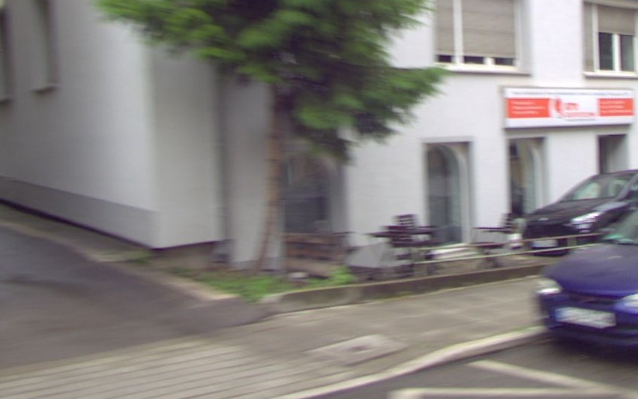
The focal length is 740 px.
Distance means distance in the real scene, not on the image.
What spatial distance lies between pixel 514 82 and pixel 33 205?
32.7 feet

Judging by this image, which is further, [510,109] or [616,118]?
[616,118]

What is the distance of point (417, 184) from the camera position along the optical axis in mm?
13334

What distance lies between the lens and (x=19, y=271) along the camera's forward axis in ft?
33.4

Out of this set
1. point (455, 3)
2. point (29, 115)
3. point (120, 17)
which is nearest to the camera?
point (120, 17)

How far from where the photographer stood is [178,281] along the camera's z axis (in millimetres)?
8790

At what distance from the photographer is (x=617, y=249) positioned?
6.60 m

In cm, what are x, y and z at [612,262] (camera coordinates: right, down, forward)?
(253, 53, 632)

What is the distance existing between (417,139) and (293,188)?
2.44m

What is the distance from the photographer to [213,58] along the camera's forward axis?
30.1 feet

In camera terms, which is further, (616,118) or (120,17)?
(616,118)

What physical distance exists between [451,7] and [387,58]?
11.4 ft

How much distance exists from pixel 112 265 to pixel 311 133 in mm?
3082

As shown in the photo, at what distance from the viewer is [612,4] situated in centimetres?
1714

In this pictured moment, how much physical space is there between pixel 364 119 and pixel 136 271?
3511mm

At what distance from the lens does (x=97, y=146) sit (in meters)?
12.2

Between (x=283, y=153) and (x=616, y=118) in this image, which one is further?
(x=616, y=118)

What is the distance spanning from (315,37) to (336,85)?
0.65m

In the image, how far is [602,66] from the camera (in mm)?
17020

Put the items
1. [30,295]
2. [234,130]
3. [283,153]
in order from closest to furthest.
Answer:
[30,295] → [234,130] → [283,153]

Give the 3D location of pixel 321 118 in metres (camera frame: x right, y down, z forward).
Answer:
(0.04, -0.95, 9.00)

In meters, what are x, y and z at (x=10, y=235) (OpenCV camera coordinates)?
(-5.27, 0.58, 13.14)

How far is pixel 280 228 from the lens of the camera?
11700 mm
